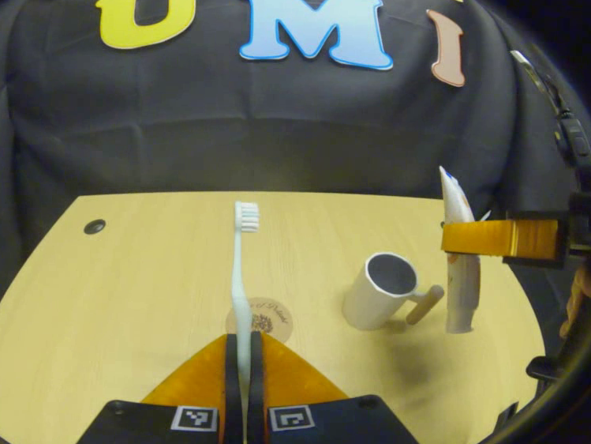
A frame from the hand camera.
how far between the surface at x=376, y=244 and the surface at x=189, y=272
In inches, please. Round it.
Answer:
approx. 17 in
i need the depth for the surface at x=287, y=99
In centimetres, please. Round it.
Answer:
approx. 64 cm
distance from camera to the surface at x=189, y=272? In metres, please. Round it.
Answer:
approx. 0.44 m
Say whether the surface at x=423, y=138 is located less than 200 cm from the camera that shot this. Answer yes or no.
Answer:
yes
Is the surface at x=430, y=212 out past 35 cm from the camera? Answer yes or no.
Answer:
yes
